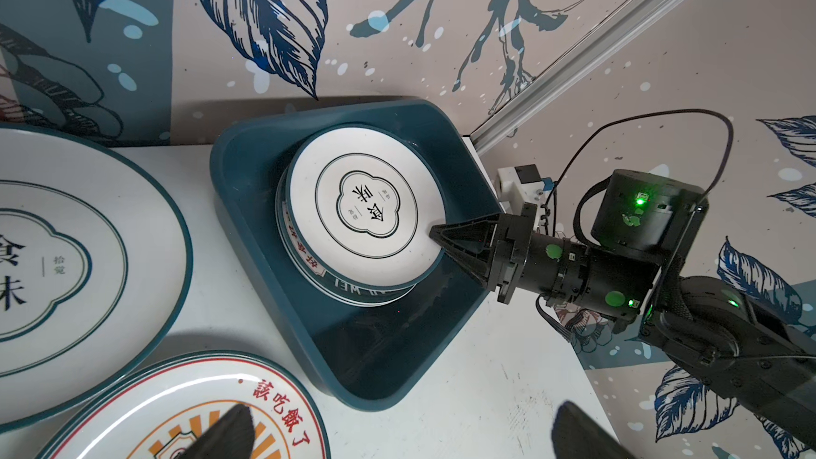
The cloud-emblem plate @ 52,264 doesn't move. Which way, right or left, does the orange sunburst plate @ 271,430 need to travel in the image to reach it?
left
In the image, does the cloud-emblem plate @ 52,264 appear up or down from the orange sunburst plate @ 271,430?
up
